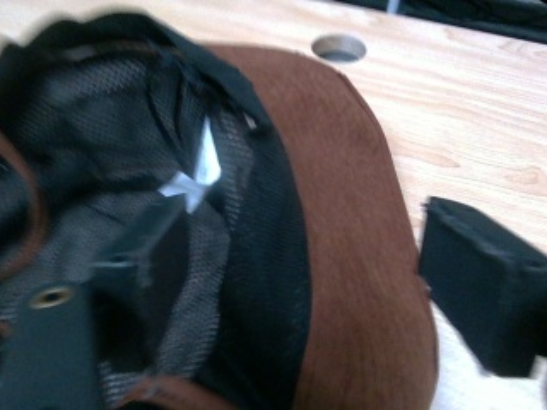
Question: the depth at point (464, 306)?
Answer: Looks like 7.9 cm.

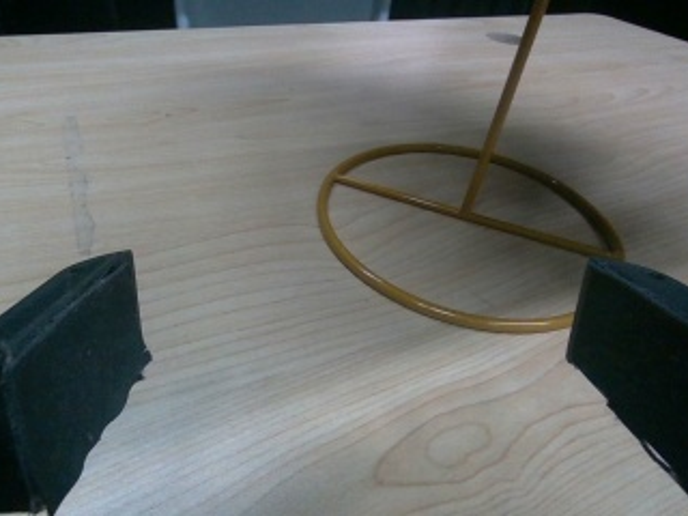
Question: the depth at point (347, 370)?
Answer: Looks like 17.8 cm.

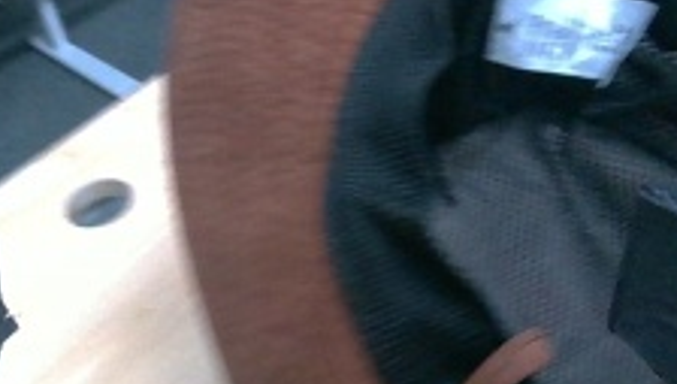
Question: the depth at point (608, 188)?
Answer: Looks like 23.0 cm.

